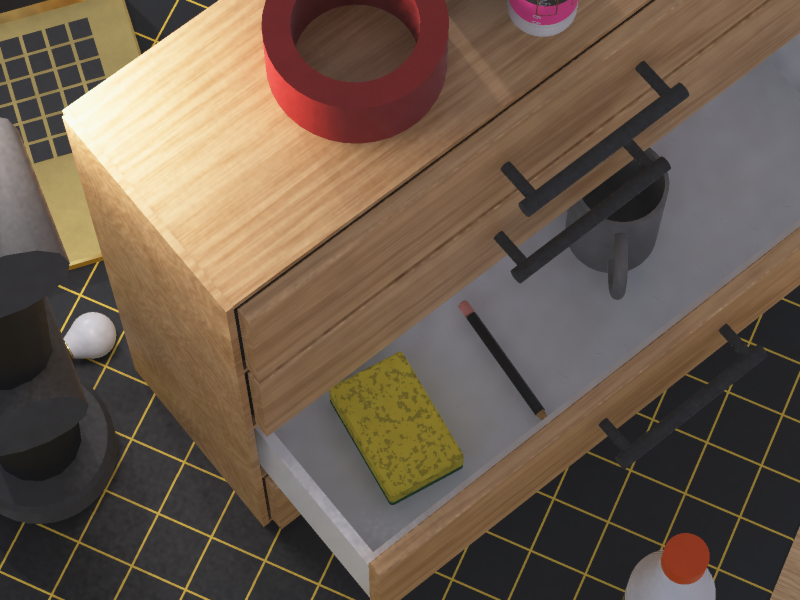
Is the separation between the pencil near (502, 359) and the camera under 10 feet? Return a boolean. True
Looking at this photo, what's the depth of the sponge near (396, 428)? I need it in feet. About 5.7 feet.
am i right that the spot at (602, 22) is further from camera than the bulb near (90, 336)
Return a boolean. False
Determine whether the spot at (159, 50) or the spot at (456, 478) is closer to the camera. The spot at (159, 50).
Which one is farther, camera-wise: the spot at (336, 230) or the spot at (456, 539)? The spot at (456, 539).
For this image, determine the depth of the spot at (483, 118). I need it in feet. About 4.9 feet.
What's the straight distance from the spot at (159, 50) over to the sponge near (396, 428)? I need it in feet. About 1.2 feet.
